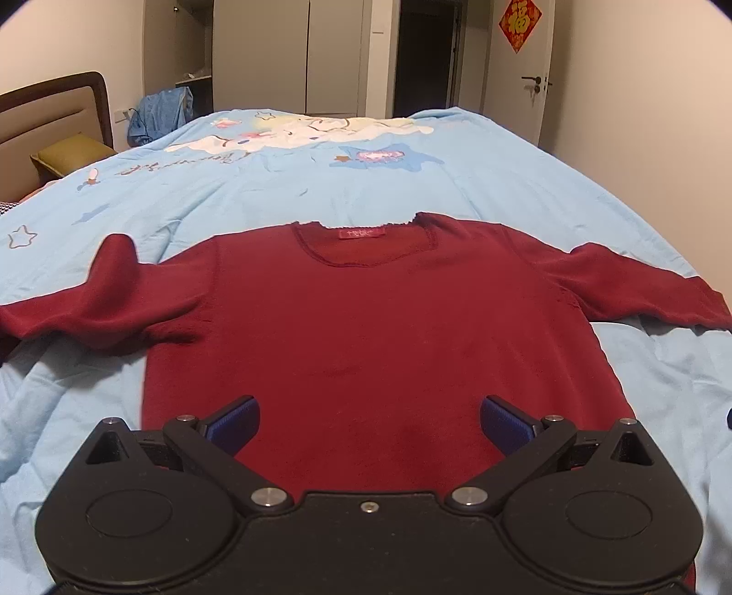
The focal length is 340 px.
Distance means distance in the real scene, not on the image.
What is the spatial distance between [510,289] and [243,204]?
450 millimetres

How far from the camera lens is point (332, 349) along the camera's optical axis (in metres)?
0.273

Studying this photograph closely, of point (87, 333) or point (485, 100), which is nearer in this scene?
point (87, 333)

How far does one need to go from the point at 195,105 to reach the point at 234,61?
0.581 metres

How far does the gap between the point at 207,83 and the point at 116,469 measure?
138.49 inches

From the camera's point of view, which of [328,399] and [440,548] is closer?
[440,548]

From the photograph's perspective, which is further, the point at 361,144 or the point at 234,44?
the point at 234,44

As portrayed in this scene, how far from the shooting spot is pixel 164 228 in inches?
17.42

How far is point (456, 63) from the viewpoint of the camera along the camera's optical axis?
3335mm

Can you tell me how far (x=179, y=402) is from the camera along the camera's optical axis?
0.711 feet

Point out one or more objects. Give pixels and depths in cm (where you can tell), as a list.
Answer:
- bed (411,182): 64.0 cm
- pink label (361,233): 42.5 cm
- green pillow (73,155)

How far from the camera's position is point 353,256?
1.240 ft

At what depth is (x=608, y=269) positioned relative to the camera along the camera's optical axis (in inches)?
14.34

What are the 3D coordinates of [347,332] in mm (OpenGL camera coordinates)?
(-21, -14, -288)

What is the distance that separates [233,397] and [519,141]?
1.121 m

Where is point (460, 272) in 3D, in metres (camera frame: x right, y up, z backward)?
(0.093, 0.046, -0.356)

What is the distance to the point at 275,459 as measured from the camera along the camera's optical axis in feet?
0.631

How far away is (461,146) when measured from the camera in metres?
0.936
